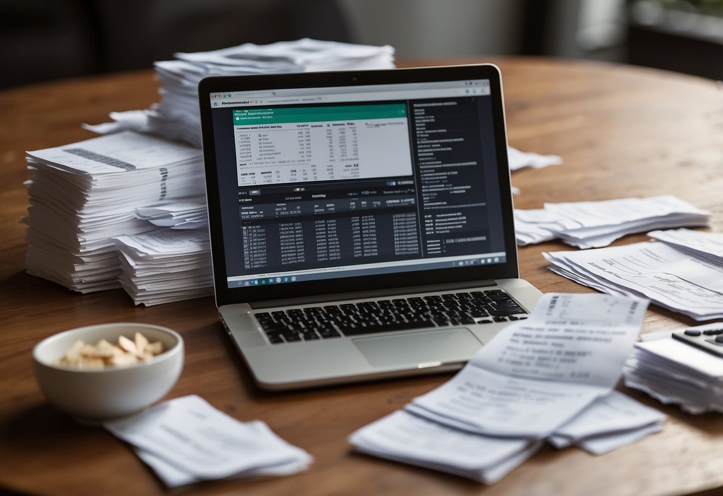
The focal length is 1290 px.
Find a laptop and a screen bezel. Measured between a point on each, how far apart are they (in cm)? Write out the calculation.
Laptop: pixel (360, 220), depth ≈ 138.3 cm
Screen bezel: pixel (359, 281), depth ≈ 136.8 cm
Gap in the image plane ≈ 6.4 cm
Depth gap = 138.3 − 136.8 = 1.5 cm
Distance = √(gap in the image plane² + depth gap²) = √(6.4² + 1.5²) = 6.6 cm
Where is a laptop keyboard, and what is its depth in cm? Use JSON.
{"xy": [390, 315], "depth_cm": 131.5}
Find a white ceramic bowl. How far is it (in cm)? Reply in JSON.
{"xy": [109, 379], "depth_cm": 108.8}
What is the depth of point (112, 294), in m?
1.397
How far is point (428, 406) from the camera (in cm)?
115.0
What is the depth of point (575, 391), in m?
1.157
